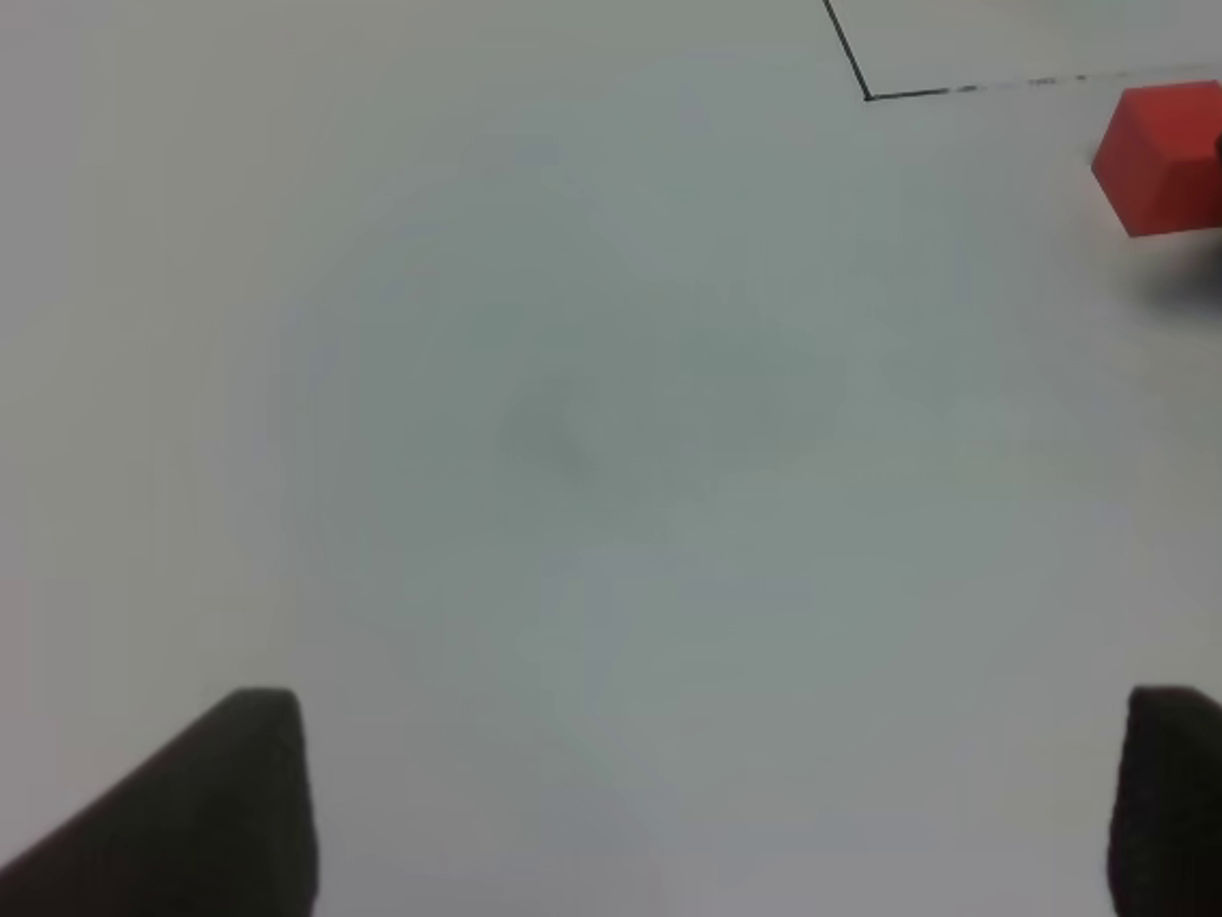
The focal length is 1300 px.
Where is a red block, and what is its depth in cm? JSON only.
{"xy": [1158, 168], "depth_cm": 48.5}
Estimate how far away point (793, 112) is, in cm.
53.1
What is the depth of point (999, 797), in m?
0.364
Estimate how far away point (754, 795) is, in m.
0.362
